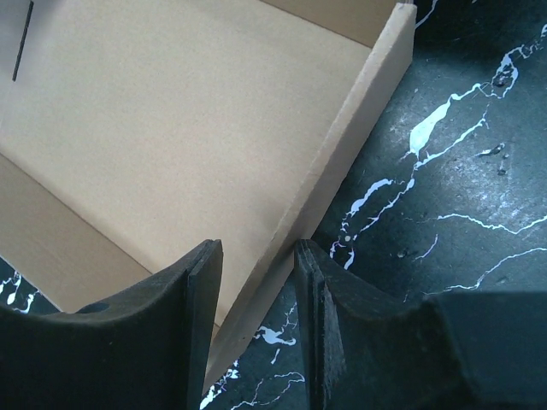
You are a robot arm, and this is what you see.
Suppose the picture were reflected as in a mirror. Where would the gripper sit relative to the slit at <20, 55>, right or left?
A. right
B. left
B. left
Turn this picture through a half turn: is the slit at <20, 55> then on the left or right of it?
A. left
B. right
B. right
If this photo were printed on thin paper, held up to a light and viewed from the back, on which side would the cardboard at <167, 125> be: left or right?
A. right
B. left
A. right
